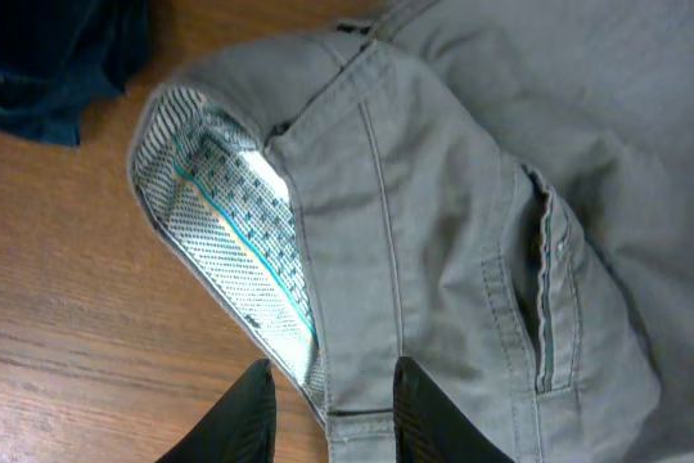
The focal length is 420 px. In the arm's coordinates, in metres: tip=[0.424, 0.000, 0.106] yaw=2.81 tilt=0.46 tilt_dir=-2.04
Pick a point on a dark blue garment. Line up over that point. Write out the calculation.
Dark blue garment: at (26, 57)
Spot straight below the gripper: (323, 314)
Offset right in the image ≈ -0.120 m
Offset up in the image ≈ 0.103 m
Image right, in the arm's axes = (cos(yaw), sin(yaw)) = (cos(2.81), sin(2.81)) = (-0.946, 0.326)
Image up, in the arm's axes = (-sin(yaw), cos(yaw)) = (-0.326, -0.946)
Move = offset right * image right + offset up * image up = -0.120 * (-0.946, 0.326) + 0.103 * (-0.326, -0.946) = (0.080, -0.137) m
Target = tip + move = (0.424, 0.000) + (0.080, -0.137) = (0.504, -0.137) m
Distance to move = sqrt(0.080^2 + (-0.137)^2) = 0.159 m
Lined up already (within 0.02 m)? 0.159 >= 0.02, so no
